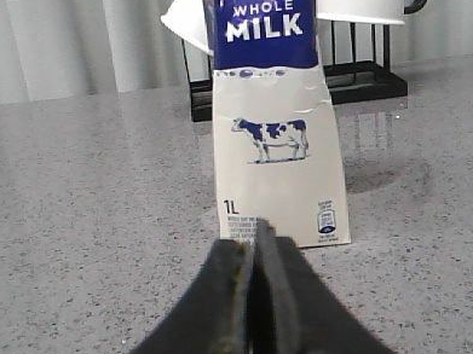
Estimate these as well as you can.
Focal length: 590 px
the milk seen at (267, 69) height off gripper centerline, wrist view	Up 0.1 inches.
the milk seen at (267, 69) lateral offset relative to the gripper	Right 0.4 inches.
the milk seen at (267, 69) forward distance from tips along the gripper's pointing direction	7.4 inches.
